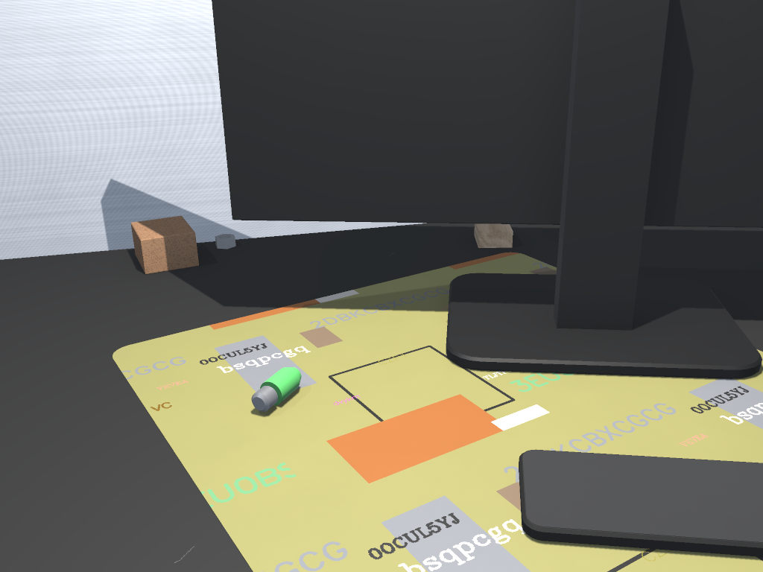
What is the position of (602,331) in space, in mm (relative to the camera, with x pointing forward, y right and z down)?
(573, 165, 34)

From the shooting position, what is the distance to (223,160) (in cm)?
85.9

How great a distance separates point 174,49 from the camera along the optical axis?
80.6 cm

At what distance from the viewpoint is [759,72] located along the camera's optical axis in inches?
20.57

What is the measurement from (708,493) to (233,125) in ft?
1.32

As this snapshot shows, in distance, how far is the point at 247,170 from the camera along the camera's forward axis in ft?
1.92

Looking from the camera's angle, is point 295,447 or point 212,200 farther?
point 212,200

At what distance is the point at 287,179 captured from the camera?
586 mm

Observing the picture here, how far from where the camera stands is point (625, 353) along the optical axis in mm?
539

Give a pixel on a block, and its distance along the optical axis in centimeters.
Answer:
(493, 235), 78.0 centimeters

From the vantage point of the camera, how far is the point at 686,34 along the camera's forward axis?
1.700 ft

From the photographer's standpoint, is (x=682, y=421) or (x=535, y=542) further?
(x=682, y=421)

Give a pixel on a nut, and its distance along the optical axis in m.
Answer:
(225, 241), 0.793 m

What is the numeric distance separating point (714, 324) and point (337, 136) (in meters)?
0.32

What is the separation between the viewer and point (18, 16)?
2.504ft

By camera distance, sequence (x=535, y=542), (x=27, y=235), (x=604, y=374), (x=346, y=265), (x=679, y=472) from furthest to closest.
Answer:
(x=27, y=235) → (x=346, y=265) → (x=604, y=374) → (x=679, y=472) → (x=535, y=542)

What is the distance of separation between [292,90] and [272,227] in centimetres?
35.3

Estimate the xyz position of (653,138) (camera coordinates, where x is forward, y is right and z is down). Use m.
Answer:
(0.546, 0.194, -0.105)

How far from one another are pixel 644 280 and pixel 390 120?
10.68 inches
